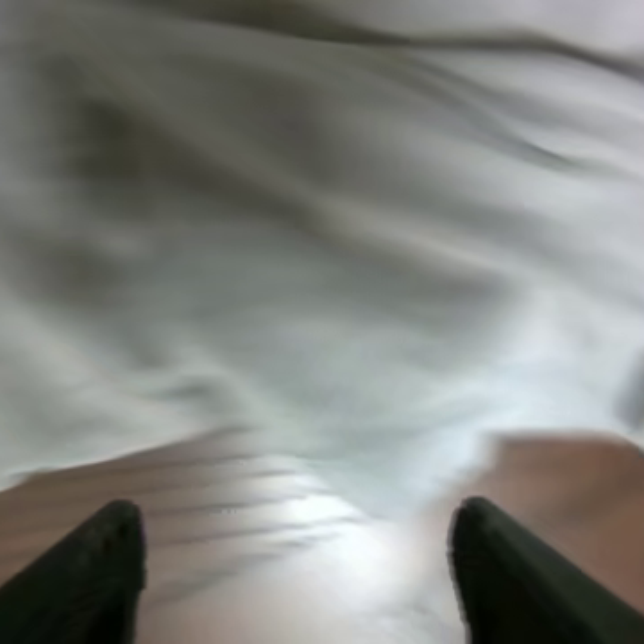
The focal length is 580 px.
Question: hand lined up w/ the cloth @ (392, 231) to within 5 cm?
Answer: yes

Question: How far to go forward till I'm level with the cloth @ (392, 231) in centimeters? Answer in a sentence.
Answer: Along where the gripper points, the separation between its tips and the cloth @ (392, 231) is 8.0 cm.

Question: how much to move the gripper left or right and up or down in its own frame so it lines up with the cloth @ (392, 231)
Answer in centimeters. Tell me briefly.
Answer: Shift 2.6 cm right and 2.5 cm up.

